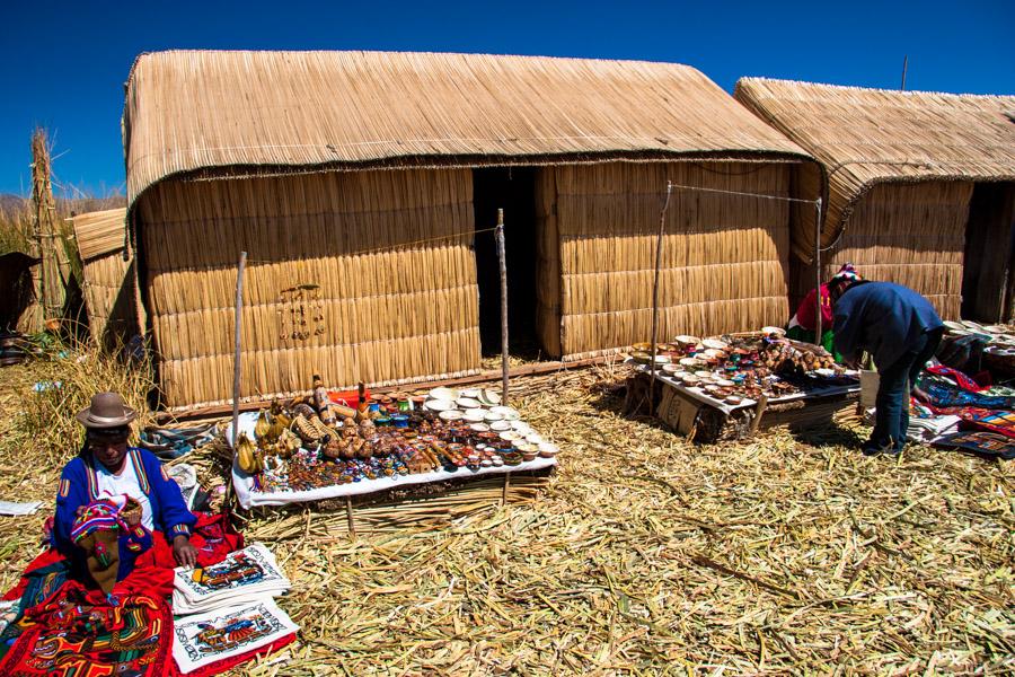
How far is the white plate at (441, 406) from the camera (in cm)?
565.4
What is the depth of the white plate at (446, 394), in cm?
592.2
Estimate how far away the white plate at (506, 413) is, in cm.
550.8
